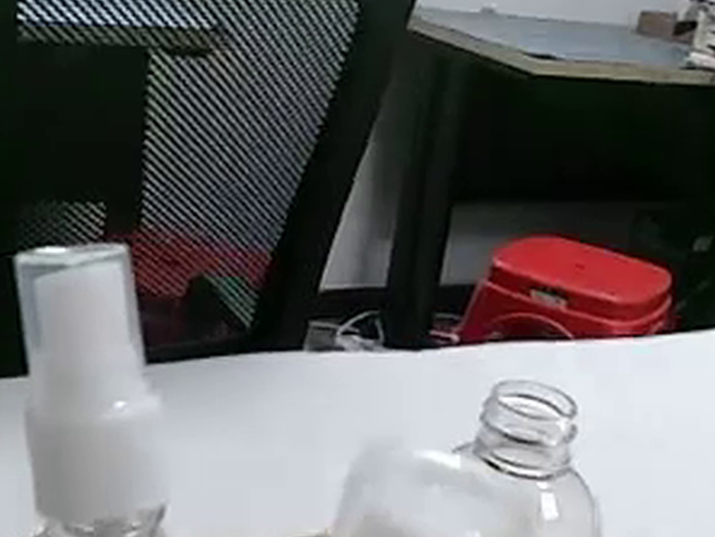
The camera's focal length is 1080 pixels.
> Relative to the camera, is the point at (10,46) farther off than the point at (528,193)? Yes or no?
no
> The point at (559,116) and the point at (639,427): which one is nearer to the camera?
the point at (639,427)
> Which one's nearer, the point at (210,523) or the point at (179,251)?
the point at (210,523)
